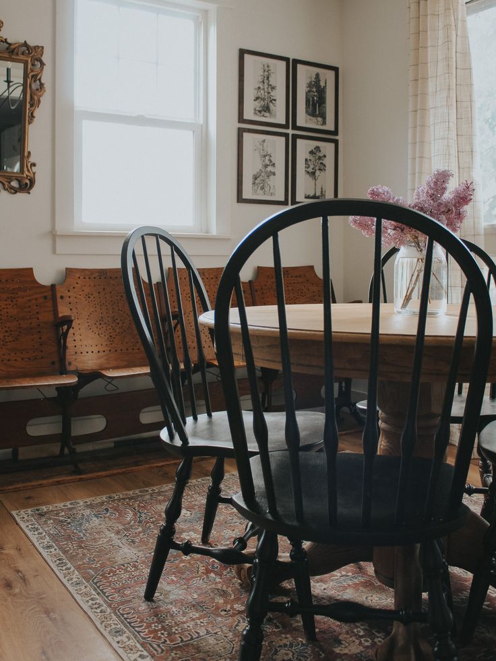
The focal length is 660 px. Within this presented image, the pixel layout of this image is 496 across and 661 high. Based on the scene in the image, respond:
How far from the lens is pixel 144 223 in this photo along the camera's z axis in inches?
149

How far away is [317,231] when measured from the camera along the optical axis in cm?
448

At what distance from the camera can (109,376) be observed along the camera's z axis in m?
3.06

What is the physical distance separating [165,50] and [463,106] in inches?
68.7

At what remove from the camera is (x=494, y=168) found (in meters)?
3.49

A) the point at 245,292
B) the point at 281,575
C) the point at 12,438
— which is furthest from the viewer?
the point at 245,292

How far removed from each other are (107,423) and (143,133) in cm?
169

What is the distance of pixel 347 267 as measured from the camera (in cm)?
455

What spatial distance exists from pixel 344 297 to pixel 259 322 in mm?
3195

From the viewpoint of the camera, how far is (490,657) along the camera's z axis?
152 cm

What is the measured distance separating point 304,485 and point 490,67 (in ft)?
10.1

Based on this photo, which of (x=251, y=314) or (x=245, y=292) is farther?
(x=245, y=292)

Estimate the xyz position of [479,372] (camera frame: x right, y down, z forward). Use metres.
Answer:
(0.37, 0.07, 1.06)

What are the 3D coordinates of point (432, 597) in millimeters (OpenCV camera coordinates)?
(327, 475, 1165)

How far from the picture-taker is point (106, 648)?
156 centimetres

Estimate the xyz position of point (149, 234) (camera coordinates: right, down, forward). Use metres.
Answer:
(-0.27, -0.26, 1.79)

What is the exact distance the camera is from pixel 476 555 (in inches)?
67.3

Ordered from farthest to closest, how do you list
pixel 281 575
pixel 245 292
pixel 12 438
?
pixel 245 292 → pixel 12 438 → pixel 281 575

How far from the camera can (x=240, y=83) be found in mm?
4043

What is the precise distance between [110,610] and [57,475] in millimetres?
1335

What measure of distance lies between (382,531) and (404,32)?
12.0ft

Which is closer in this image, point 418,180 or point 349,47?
point 418,180

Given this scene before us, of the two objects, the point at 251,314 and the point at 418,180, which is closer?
the point at 251,314
